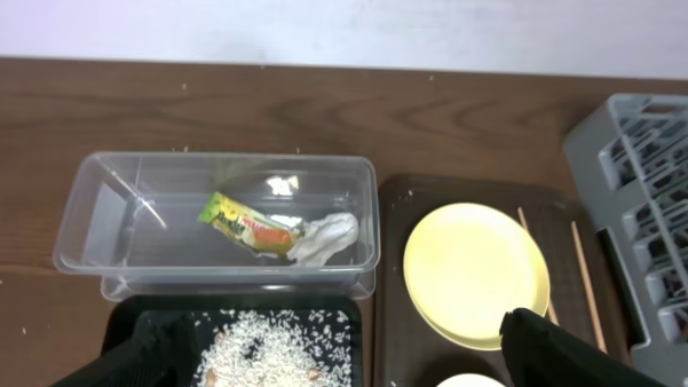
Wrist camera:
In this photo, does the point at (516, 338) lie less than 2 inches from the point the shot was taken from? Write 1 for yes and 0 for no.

0

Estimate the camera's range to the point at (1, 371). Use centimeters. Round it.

40 centimeters

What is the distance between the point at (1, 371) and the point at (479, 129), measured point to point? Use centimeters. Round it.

67 centimeters

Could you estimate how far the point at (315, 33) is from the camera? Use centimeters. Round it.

56 centimeters

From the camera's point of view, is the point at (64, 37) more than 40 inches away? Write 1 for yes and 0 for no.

0

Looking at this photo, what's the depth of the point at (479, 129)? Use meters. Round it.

0.58 meters

